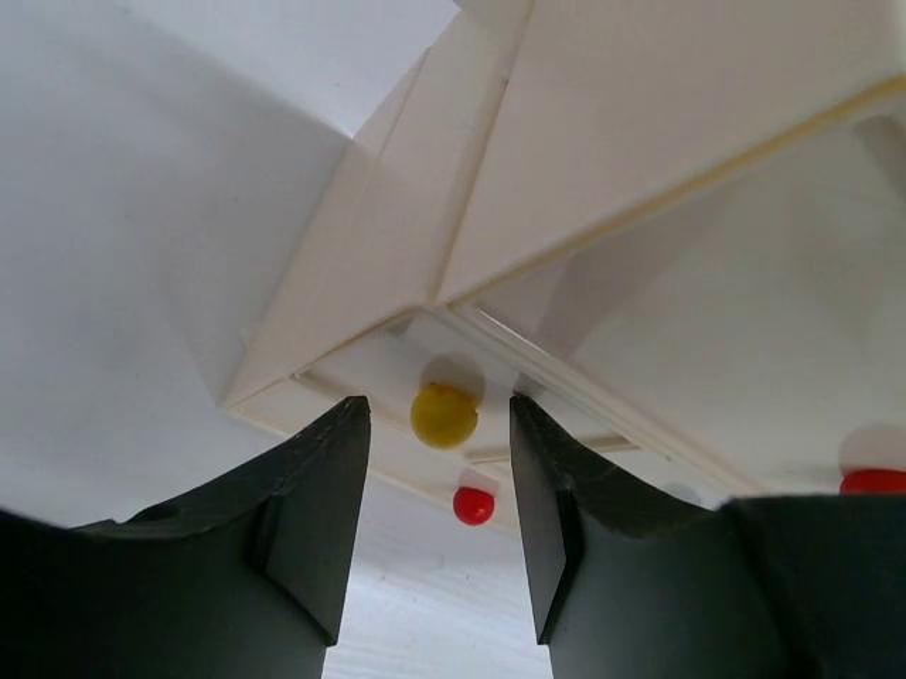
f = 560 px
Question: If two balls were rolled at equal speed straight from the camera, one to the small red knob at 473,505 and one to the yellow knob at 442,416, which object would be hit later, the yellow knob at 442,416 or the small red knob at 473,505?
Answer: The small red knob.

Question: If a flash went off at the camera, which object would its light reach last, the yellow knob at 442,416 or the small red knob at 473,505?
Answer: The small red knob.

